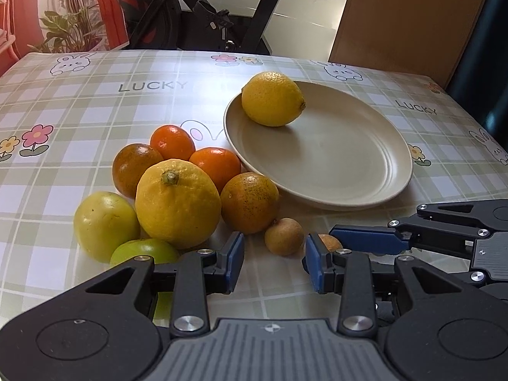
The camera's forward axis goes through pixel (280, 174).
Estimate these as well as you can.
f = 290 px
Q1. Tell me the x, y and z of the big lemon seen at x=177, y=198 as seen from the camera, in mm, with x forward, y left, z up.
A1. (147, 51, -14)

